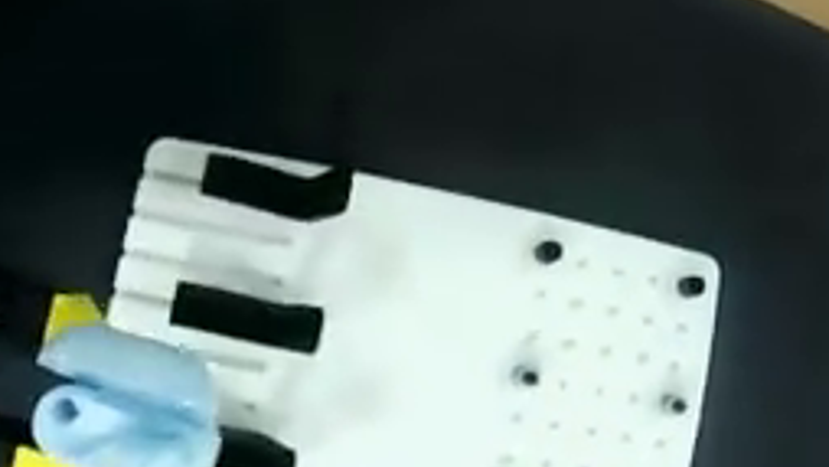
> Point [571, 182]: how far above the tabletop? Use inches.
0.0 in
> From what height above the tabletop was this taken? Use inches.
12.7 in
